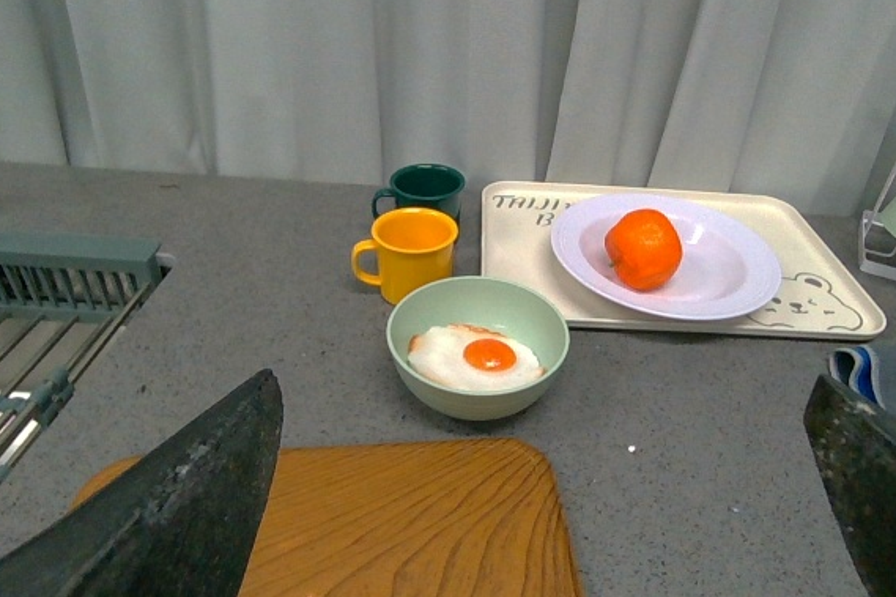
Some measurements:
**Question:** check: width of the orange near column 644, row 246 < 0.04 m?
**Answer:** No.

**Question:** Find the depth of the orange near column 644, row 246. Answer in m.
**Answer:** 0.572 m.

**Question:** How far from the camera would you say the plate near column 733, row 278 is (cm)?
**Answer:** 62.9 cm.

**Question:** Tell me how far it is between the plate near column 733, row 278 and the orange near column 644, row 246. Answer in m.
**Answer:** 0.122 m.

